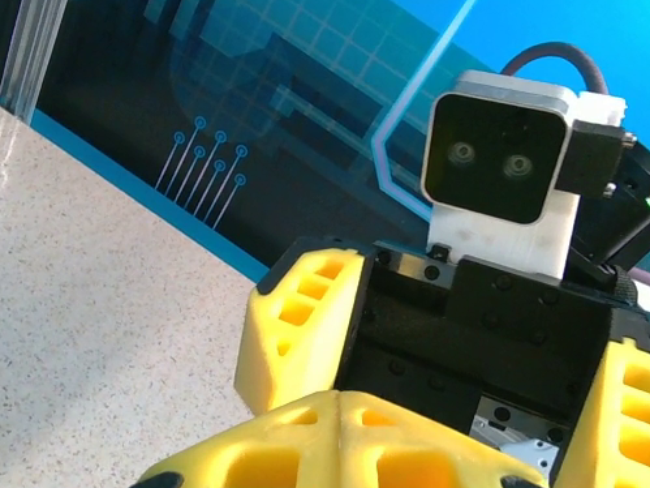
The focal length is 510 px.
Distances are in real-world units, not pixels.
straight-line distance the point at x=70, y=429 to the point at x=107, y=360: 0.083 meters
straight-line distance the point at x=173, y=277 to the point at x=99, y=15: 0.398 meters
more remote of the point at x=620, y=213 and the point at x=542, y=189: the point at x=620, y=213
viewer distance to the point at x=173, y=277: 0.651 meters
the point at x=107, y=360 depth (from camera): 0.506 meters
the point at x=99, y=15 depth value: 0.720 meters
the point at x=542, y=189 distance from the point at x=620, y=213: 0.088 meters
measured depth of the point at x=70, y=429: 0.435 meters
